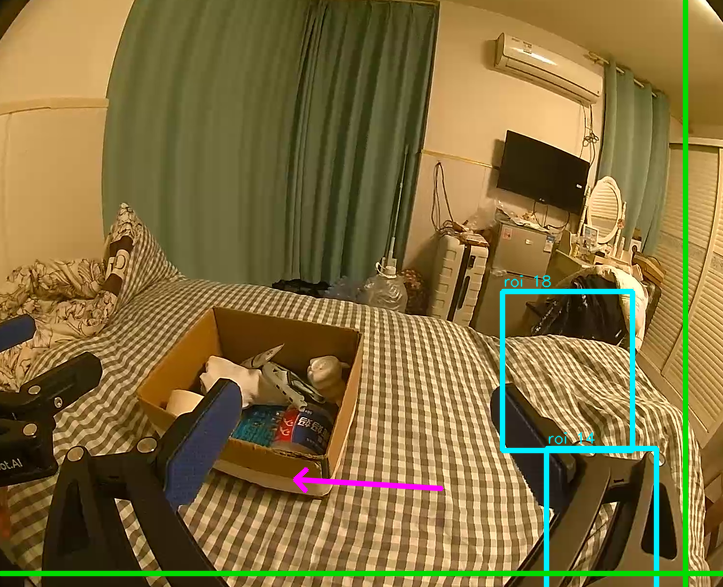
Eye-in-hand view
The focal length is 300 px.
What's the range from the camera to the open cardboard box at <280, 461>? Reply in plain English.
The range from the camera to the open cardboard box at <280, 461> is 22.2 centimetres.
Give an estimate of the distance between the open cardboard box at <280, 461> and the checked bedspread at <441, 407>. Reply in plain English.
Measured point to point, the open cardboard box at <280, 461> and the checked bedspread at <441, 407> are 25.9 centimetres apart.
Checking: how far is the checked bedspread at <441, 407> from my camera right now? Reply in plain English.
The z-distance from the camera to the checked bedspread at <441, 407> is 40.2 centimetres.
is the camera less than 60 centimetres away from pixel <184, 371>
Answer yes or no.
yes
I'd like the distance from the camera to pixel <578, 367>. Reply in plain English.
From where the picture was taken, pixel <578, 367> is about 49.3 centimetres away.
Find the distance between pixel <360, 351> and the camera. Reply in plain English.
Relative to the camera, pixel <360, 351> sits at a depth of 35.9 centimetres.
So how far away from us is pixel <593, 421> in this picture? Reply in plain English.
Pixel <593, 421> sits 34.8 centimetres from the camera.
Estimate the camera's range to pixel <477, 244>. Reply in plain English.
The distance between the camera and pixel <477, 244> comes out to 164.8 centimetres.
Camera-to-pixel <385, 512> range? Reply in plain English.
Judging by eye, pixel <385, 512> is 25.6 centimetres from the camera.
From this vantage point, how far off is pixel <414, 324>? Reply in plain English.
In this image, the depth of pixel <414, 324> is roughly 58.8 centimetres.
